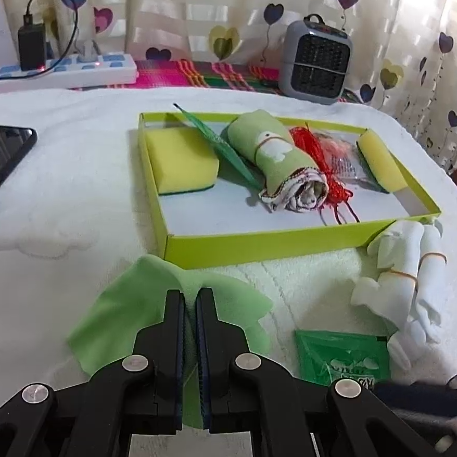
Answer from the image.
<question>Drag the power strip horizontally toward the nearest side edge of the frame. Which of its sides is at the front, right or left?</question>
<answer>left</answer>
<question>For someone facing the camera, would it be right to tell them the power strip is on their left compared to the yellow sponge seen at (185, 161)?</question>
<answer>no</answer>
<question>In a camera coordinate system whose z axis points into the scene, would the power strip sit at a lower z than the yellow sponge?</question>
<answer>no</answer>
